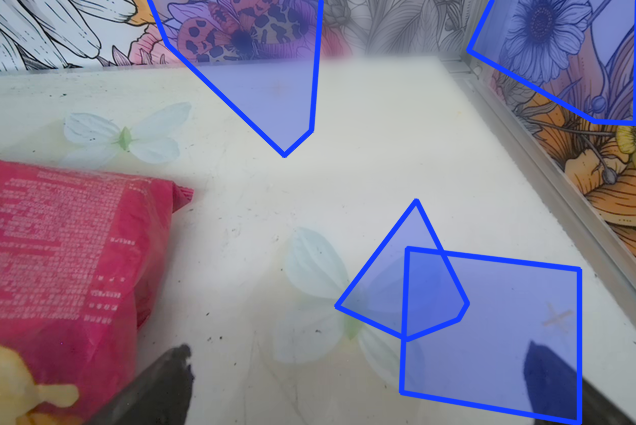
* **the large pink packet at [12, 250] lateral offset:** left by 144 mm
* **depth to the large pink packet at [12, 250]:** 144 mm
